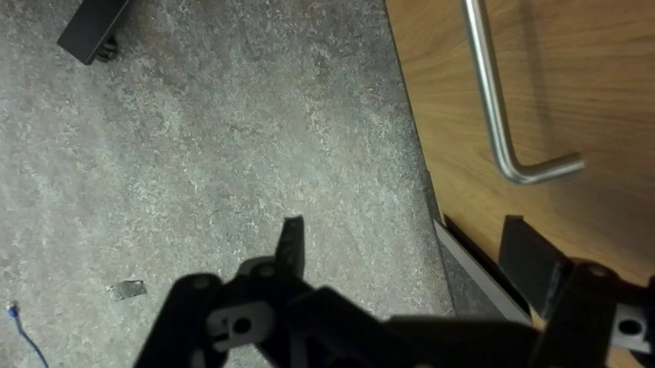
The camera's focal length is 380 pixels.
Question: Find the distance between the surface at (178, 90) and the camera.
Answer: 87.6 centimeters

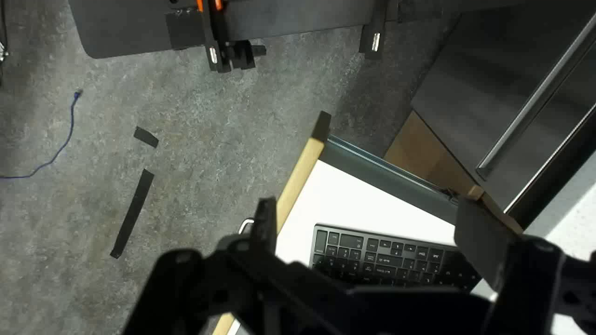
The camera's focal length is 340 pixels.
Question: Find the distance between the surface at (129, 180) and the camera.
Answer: 142.7 centimeters

